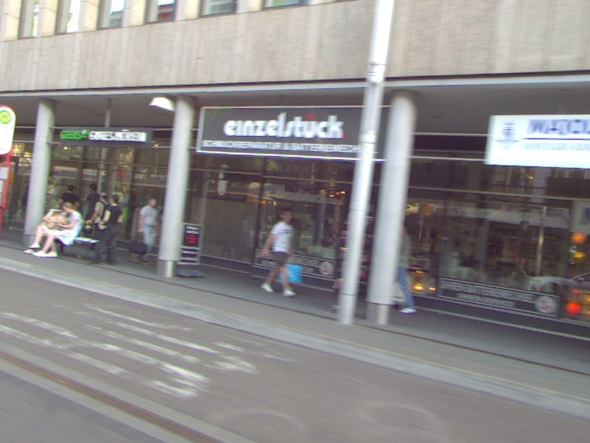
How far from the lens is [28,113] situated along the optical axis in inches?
694

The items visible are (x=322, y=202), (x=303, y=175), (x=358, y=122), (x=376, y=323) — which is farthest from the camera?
(x=303, y=175)

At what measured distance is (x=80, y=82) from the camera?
13254 mm

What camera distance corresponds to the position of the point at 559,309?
1023 cm

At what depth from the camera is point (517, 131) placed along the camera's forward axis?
802 centimetres

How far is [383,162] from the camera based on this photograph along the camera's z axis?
9.19m

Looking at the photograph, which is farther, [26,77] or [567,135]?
[26,77]

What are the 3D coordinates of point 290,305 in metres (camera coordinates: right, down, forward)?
(-0.08, 1.50, 9.83)

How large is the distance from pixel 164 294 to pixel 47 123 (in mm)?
7892

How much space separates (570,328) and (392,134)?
5.19 metres

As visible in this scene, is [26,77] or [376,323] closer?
[376,323]

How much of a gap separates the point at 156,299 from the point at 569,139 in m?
6.73

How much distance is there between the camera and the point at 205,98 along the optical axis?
1176cm

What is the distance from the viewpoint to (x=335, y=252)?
517 inches

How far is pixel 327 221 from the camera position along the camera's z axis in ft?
53.3

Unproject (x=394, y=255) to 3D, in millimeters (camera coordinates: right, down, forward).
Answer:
(1682, 550, 8862)

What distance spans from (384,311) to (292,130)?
12.3 feet

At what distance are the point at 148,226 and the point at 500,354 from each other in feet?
31.1

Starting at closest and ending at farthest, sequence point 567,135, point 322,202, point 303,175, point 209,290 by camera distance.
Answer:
point 567,135, point 209,290, point 322,202, point 303,175

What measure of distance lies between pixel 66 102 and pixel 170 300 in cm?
839

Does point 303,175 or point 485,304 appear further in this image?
point 303,175

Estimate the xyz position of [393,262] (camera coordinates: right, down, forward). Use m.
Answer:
(1.67, 0.66, 8.86)

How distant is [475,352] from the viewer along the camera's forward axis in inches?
289
